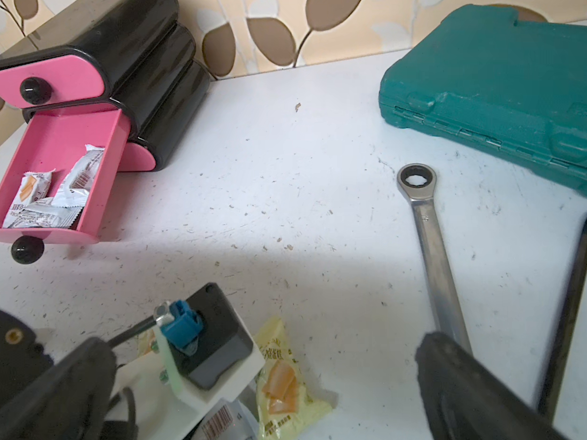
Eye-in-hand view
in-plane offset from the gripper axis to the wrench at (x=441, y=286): right by 14 cm, down by 10 cm
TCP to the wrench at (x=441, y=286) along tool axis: 13 cm
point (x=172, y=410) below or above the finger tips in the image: below
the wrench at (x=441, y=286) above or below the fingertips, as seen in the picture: above
